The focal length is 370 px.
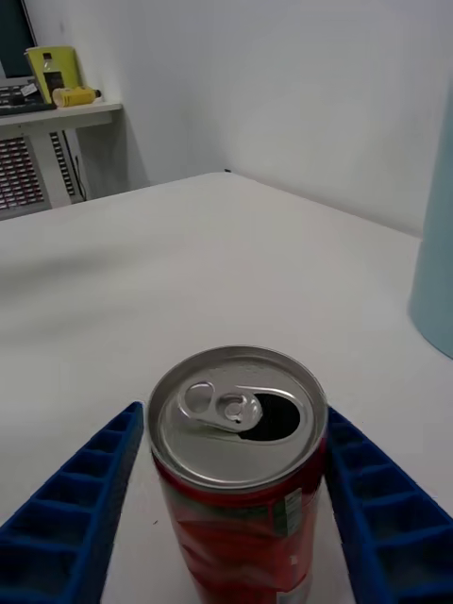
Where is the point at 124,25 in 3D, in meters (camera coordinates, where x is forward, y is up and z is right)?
(1.072, 0.817, -0.288)

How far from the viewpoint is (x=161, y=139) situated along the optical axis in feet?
3.600

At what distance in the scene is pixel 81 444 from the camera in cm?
22.6

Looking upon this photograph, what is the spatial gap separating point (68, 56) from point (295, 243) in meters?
1.826

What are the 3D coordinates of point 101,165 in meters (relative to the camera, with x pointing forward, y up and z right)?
(2.018, 0.762, -0.663)

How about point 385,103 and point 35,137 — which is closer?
point 385,103

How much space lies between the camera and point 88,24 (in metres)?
1.384

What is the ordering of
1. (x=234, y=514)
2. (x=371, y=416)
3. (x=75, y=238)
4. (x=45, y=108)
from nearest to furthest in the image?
(x=234, y=514), (x=371, y=416), (x=75, y=238), (x=45, y=108)

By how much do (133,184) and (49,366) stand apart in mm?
1391

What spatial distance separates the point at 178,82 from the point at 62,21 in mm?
1338

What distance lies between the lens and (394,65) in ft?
1.330

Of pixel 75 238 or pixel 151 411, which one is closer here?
pixel 151 411

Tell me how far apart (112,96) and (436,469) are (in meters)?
1.599

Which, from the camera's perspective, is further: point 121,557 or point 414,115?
point 414,115

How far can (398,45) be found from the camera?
0.394 m

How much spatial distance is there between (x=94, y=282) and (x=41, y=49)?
67.51 inches

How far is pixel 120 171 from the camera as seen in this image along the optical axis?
66.70 inches

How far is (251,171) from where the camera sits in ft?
2.376

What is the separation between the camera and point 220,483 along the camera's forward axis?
0.090 m

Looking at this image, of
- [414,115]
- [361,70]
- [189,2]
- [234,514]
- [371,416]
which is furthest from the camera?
[189,2]

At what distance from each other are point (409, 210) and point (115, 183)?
1678 millimetres

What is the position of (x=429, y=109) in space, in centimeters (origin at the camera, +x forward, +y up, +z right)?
(38.6, 20.7, 21.9)

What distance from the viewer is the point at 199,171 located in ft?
3.070
